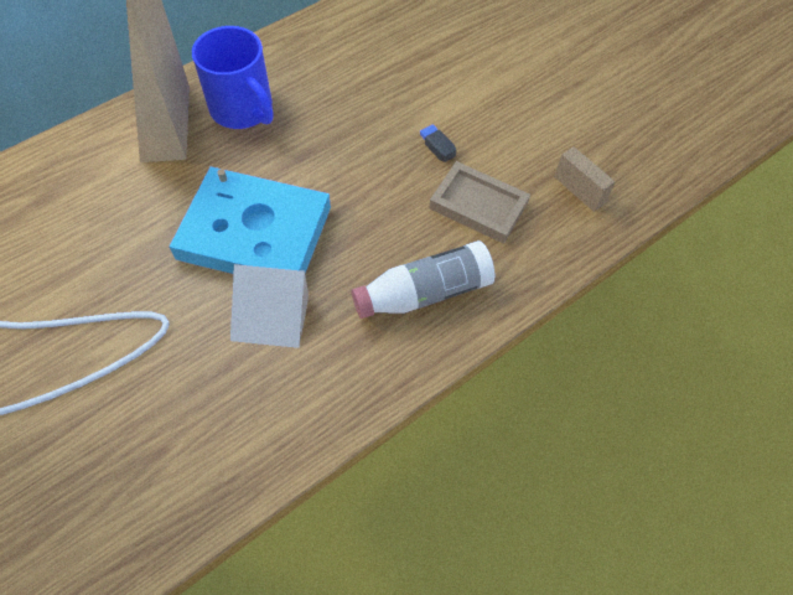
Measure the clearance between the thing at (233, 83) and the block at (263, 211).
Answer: approximately 7cm
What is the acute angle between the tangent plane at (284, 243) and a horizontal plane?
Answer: approximately 0°
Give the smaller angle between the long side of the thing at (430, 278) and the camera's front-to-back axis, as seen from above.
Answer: approximately 67°
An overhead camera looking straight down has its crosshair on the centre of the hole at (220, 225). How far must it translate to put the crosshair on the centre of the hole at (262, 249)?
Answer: approximately 5cm
